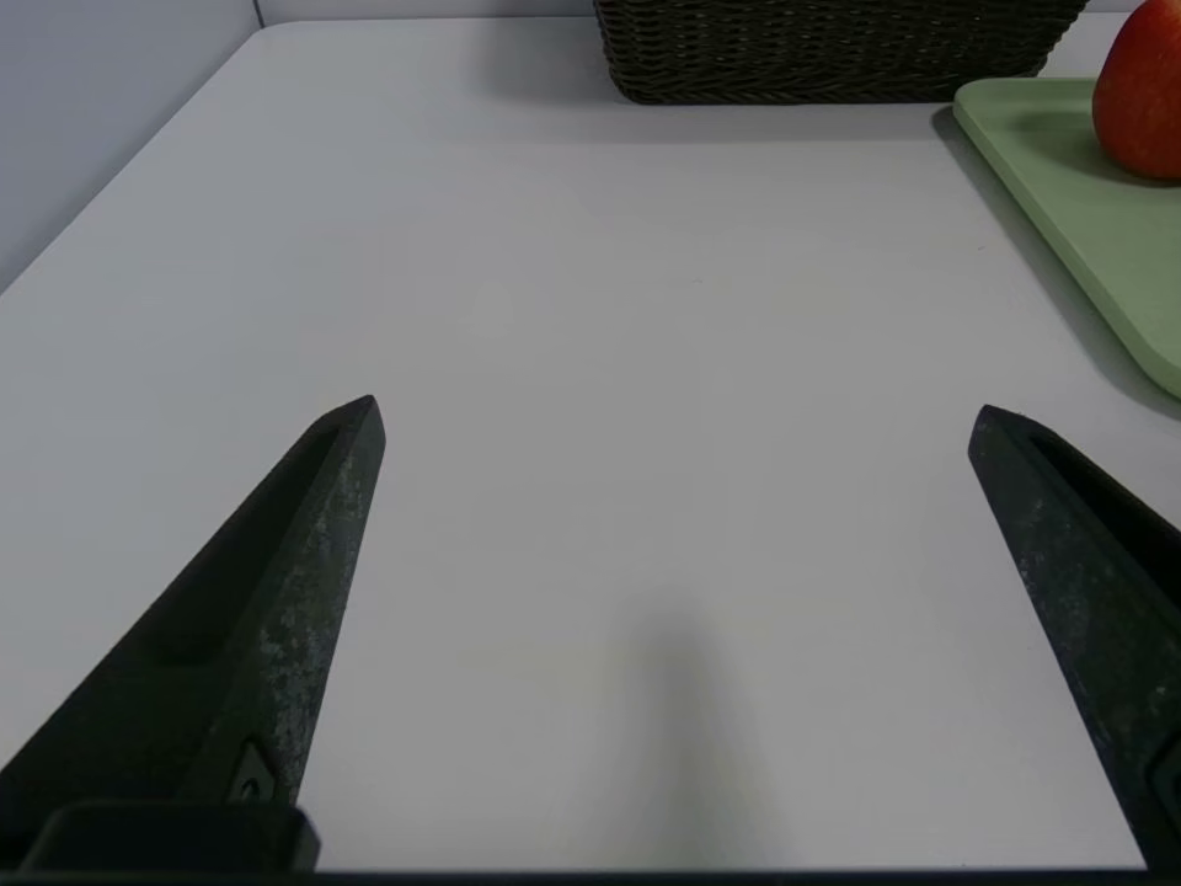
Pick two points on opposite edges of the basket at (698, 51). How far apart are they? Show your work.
Real size: about 23.7 cm
Edge pixels: (605, 52), (1048, 52)
Size in pixels = 1048 - 605 = 443 px
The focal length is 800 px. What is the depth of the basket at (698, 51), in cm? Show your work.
Distance = focal length * real size / size in pixels = 800 * 23.7 / 443 = 42.8 cm
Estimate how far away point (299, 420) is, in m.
0.260
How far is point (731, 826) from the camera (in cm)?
16.6
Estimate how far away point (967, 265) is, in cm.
31.6
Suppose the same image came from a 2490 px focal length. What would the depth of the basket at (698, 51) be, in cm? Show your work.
Distance = focal length * real size / size in pixels = 2490 * 23.7 / 443 = 133.2 cm
